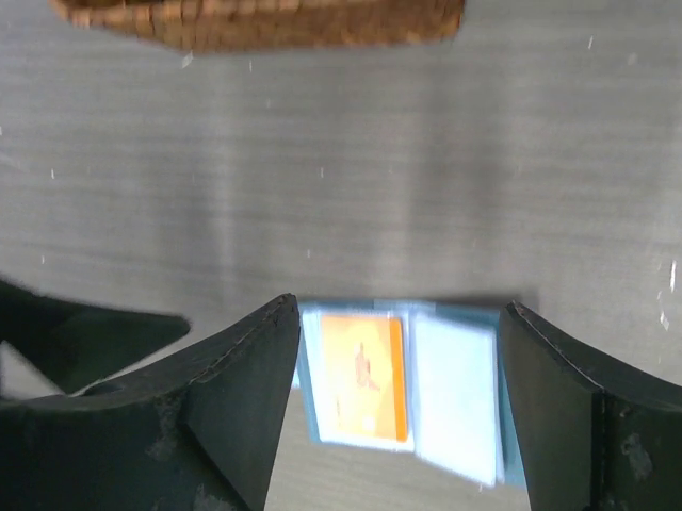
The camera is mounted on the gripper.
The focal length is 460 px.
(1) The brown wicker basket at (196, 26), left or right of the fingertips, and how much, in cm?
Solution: left 9.7 cm
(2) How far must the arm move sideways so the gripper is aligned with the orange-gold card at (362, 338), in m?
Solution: left 0.025 m
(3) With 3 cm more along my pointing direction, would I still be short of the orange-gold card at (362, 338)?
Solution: yes
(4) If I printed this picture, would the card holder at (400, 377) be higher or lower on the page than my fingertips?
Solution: lower
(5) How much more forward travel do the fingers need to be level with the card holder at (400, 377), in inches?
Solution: roughly 1.7 in
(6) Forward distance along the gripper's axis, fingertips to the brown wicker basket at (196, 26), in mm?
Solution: roughly 139 mm
